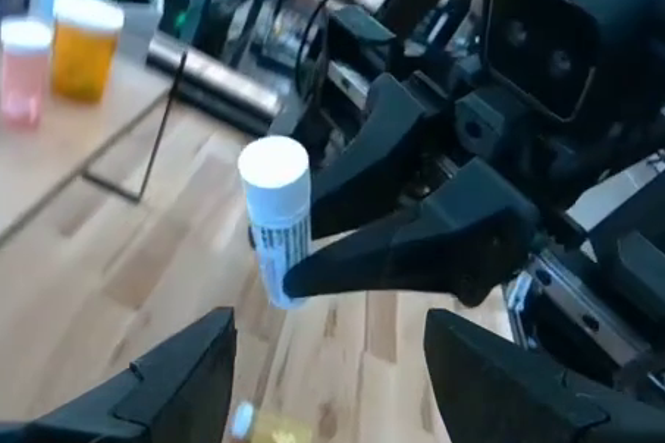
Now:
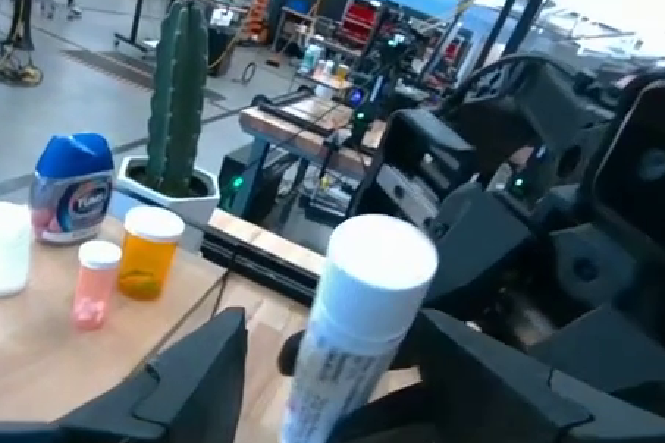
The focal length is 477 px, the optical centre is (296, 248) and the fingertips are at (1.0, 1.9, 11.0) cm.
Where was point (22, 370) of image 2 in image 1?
out of view
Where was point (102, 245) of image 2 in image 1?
[28, 27]
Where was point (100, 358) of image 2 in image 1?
[38, 158]
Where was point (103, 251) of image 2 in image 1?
[30, 34]
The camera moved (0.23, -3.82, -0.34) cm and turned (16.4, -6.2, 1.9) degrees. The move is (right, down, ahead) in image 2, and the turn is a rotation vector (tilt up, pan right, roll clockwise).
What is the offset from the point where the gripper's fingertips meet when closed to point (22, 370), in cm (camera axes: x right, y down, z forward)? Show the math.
In image 1: out of view, so can't triangulate
Depth by eye ≈ 29.4 cm
Right of the camera ≈ -17.1 cm
Down from the camera ≈ 7.6 cm
From the fingertips = (right, down, depth) - fingertips = (-17.1, 7.6, 29.4) - (1.0, 1.9, 11.0) = (-18.1, 5.7, 18.4) cm
Between the fingers? no
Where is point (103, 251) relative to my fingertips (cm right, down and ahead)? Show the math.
In image 1: (30, 34)
Lens distortion: small
Corrected for the turn = (30, 34) rotated by (-16.4, 6.2, -1.9) degrees = (107, 196)
Disparity in y = 196 - 251 = -55 px
Pixels from centre = 196 - 248 = -52 px
Depth = (focal length · move down - pixels from centre · move ahead) / disparity = (477 · (-3.82) - (-52) · (-0.34)) / (-55) = (-1822.14 - 17.68) / (-55) = -1839.82 / (-55) = 33.5 cm
Right of the camera = (x - centre x) · depth / focal length = (103 - 296) · 33.5 / 477 = -13.6 cm
Down from the camera = (y - centre y) · depth / focal length = (251 - 248) · 33.5 / 477 = 0.2 cm
From the fingertips = (right, down, depth) - fingertips = (-13.6, 0.2, 33.5) - (1.0, 1.9, 11.0) = (-14.6, -1.7, 22.5) cm
Between the fingers? no
